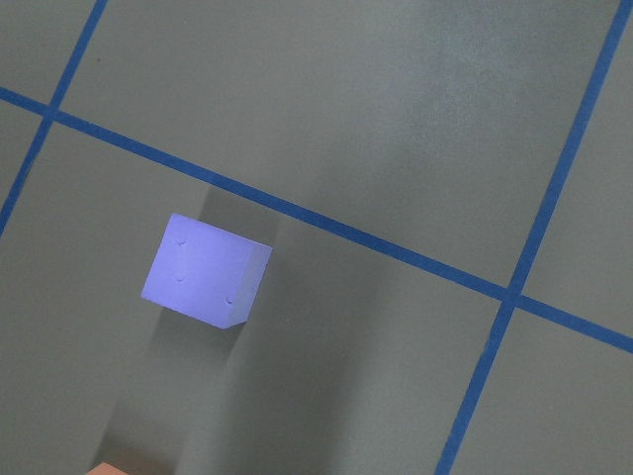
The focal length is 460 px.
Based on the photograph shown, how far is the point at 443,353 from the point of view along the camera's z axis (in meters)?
0.34

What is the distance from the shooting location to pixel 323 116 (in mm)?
364

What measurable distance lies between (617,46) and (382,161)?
0.20 metres

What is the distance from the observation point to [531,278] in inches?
13.30

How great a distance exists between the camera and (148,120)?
379mm

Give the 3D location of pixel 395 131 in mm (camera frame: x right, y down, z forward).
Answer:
(61, -82, 357)

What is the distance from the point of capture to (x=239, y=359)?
0.35m

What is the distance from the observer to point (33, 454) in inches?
14.32

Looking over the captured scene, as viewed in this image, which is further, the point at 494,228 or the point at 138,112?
the point at 138,112

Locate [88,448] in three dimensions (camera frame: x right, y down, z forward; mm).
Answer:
(-181, 169, 360)

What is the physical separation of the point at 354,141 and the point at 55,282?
10.62 inches

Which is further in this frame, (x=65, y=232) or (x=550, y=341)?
(x=65, y=232)

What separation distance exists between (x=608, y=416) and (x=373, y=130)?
270mm

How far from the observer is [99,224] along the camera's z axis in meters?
0.38

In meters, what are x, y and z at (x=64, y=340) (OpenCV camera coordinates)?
(-0.204, 0.085, 0.369)

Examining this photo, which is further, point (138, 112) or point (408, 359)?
point (138, 112)

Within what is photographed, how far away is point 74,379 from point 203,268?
165 millimetres

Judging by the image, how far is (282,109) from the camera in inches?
14.50

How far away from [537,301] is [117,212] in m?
0.34

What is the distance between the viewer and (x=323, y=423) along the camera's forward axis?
0.34 m

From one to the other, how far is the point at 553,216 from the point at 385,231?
125 mm
